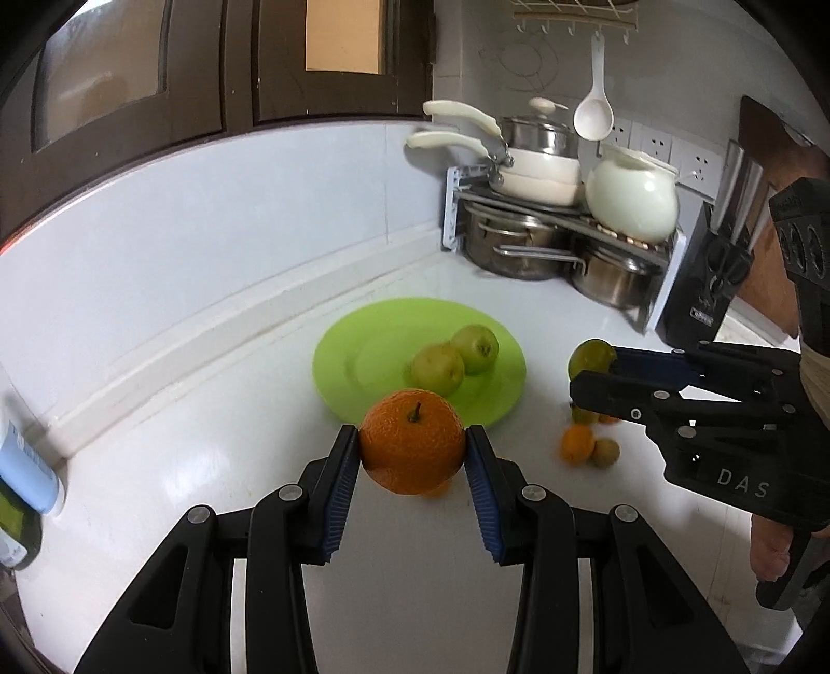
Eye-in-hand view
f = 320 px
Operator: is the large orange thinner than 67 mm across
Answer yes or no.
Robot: Yes
